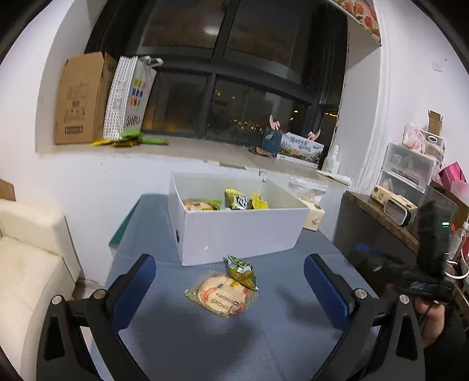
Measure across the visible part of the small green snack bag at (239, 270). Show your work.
Actual size: about 6.4 cm
Opposite edges: (226, 261), (256, 281)
Size in the image = sqrt((256 - 226)^2 + (281 - 261)^2) = 36 px
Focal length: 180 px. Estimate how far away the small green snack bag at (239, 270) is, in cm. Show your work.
Depth = focal length * actual size / size in the image = 180 * 6.4 / 36 = 32.0 cm
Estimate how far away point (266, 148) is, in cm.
102.7
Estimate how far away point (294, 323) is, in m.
0.237
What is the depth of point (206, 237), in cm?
29.9
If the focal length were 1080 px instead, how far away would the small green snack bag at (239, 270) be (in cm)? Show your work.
Depth = focal length * actual size / size in the image = 1080 * 6.4 / 36 = 192.0 cm
